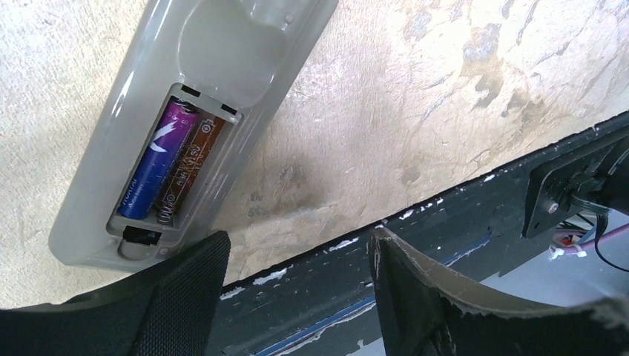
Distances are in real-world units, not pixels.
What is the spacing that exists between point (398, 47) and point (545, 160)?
0.571 feet

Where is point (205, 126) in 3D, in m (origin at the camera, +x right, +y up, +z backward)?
(-0.037, 0.018, -0.103)

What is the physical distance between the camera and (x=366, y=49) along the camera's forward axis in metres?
0.137

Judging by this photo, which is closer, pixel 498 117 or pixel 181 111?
pixel 181 111

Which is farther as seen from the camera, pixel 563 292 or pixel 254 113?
pixel 563 292

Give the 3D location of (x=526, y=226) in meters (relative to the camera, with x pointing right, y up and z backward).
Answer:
(0.174, -0.038, -0.265)

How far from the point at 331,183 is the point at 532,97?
0.145 m

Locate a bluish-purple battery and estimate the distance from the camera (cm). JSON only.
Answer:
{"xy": [156, 167], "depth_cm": 10.2}

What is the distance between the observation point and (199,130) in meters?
0.103

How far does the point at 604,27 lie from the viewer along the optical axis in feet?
0.650

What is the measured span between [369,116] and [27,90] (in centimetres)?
12.7

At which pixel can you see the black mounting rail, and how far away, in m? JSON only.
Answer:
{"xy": [415, 252], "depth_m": 0.114}

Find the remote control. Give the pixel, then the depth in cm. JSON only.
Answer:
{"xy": [96, 199], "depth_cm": 10.1}

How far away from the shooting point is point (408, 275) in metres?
0.103

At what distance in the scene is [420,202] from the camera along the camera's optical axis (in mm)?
204

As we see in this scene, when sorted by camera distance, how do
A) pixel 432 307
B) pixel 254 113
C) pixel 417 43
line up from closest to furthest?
pixel 432 307 < pixel 254 113 < pixel 417 43

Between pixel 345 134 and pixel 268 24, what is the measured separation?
69 millimetres

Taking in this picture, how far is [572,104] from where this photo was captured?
0.224 meters

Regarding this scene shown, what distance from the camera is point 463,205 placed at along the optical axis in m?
0.221

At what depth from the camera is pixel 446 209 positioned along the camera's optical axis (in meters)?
0.214
